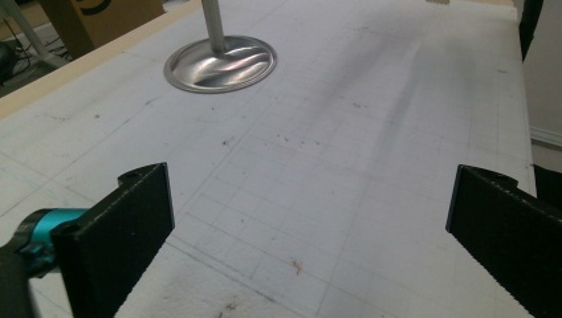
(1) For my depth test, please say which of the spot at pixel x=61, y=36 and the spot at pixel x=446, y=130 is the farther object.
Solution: the spot at pixel x=61, y=36
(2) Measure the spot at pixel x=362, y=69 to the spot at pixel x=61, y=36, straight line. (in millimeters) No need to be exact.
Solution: roughly 1789 mm
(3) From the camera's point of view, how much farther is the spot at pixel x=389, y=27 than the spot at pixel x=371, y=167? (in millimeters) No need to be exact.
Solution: roughly 190 mm
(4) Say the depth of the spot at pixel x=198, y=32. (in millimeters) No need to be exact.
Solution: roughly 450 mm
